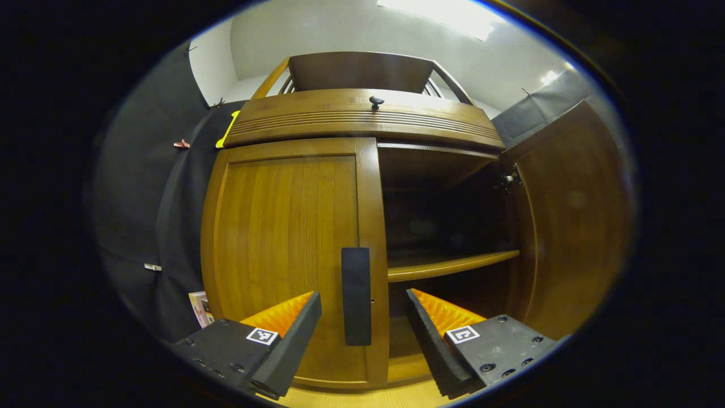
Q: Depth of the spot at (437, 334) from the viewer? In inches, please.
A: 2.6 inches.
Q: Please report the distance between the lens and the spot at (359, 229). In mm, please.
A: 214 millimetres.
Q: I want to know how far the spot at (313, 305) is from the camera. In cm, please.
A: 12.5 centimetres.
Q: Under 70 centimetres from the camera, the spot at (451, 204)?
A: Yes.
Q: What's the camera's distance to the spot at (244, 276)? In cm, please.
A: 18.4 centimetres.
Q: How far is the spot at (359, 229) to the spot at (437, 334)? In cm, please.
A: 15.9 centimetres.
